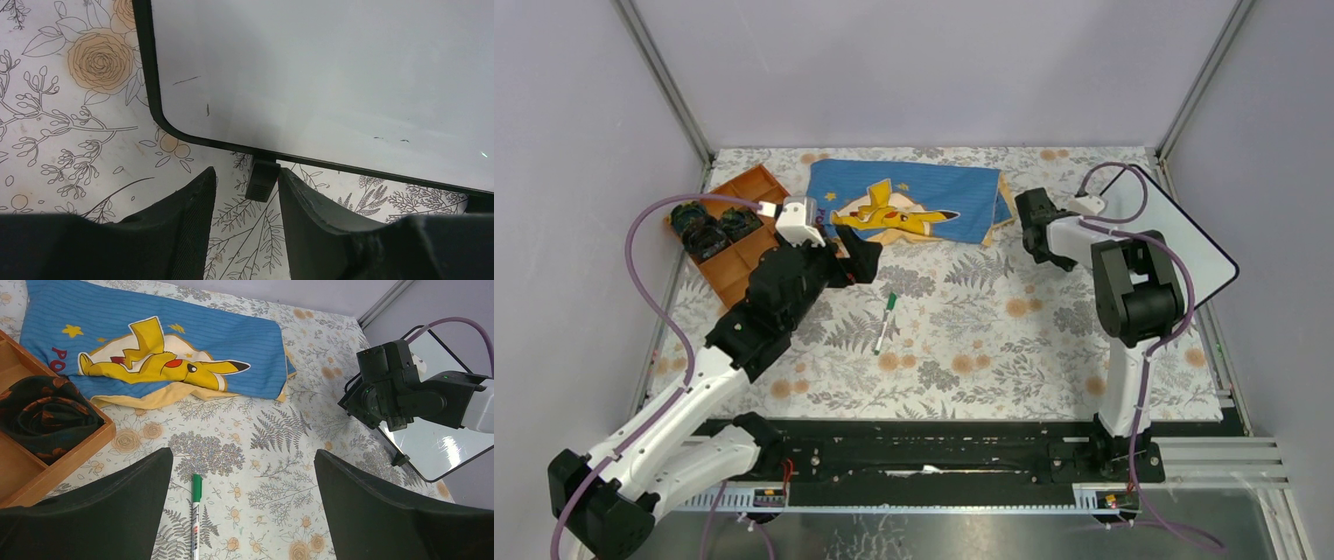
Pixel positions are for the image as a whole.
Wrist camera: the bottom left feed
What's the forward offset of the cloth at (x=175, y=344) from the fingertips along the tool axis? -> 0.329 metres.
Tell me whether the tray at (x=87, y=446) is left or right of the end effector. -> Left.
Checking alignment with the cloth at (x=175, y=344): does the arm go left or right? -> Left.
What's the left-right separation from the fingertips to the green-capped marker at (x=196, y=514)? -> Left: 0.072 metres.
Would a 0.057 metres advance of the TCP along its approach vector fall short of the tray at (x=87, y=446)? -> Yep.
